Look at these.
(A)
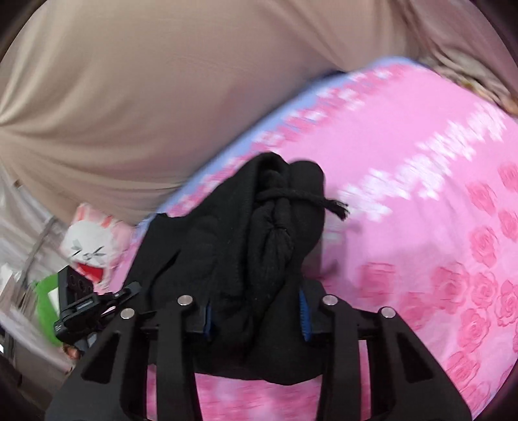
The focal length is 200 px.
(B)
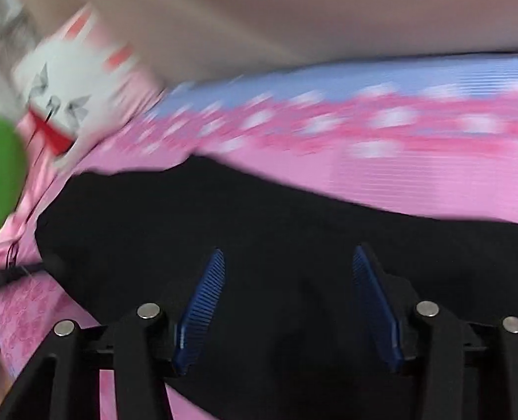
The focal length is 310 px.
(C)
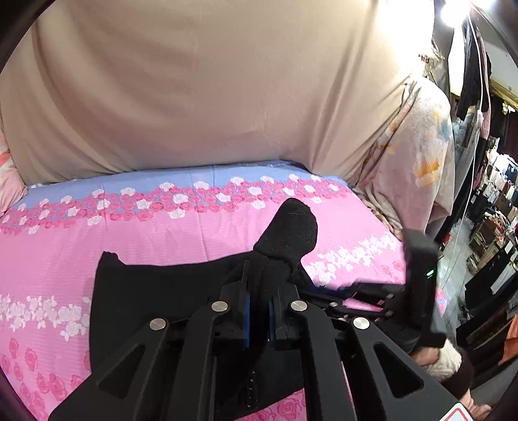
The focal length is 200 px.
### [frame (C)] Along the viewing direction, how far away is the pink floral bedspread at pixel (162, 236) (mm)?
345 mm.

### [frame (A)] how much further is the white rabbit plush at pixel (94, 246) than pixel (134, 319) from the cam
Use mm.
606 mm, approximately.

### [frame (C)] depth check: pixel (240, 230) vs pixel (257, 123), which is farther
That would be pixel (257, 123).

